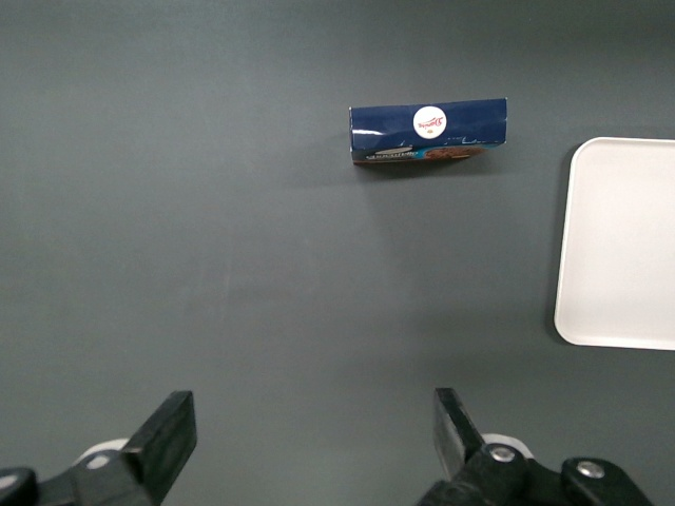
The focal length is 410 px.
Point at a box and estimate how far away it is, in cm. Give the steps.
Pixel: (430, 132)
Edge pixels: (350, 136), (506, 126)
Size in pixels = sqrt((506 - 350)**2 + (136 - 126)**2) = 156 px
True size ~ 14.9 cm
Distance = focal length * true size / size in pixels = 410 * 14.9 / 156 = 39.2 cm
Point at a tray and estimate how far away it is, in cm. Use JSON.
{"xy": [622, 244], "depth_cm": 51.3}
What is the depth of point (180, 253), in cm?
52.0
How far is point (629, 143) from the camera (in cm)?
49.9
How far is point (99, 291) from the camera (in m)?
0.527
